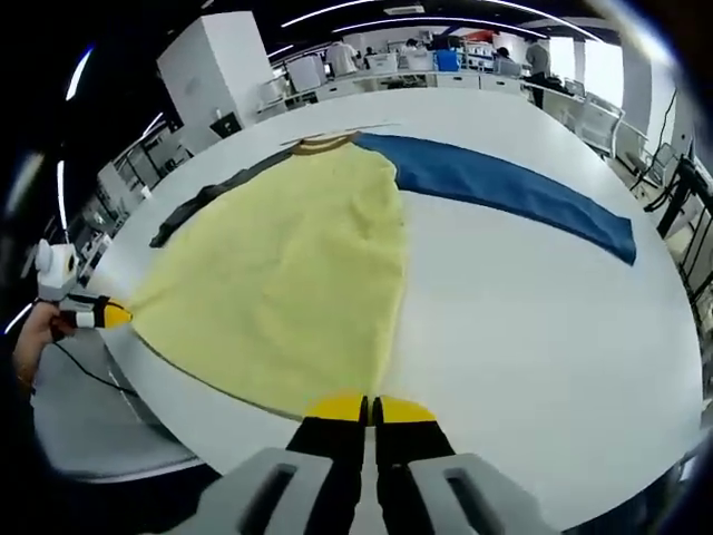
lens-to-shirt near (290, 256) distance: 20.1 cm
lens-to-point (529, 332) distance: 12.6 cm
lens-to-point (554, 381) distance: 10.3 cm
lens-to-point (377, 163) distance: 28.4 cm
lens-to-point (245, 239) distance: 24.3 cm
